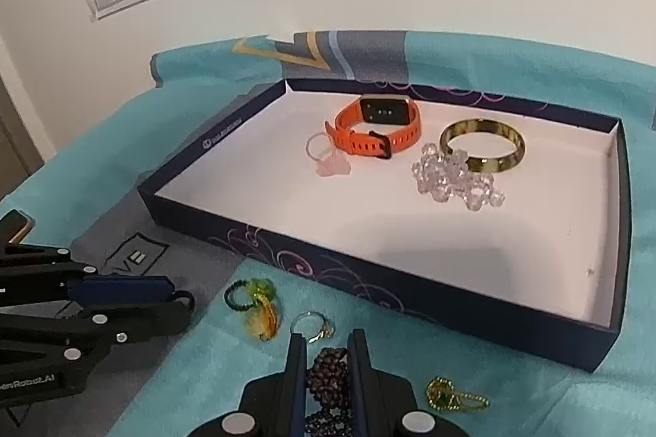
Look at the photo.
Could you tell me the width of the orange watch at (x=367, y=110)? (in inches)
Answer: 2.9
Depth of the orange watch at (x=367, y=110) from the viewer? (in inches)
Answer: 12.6
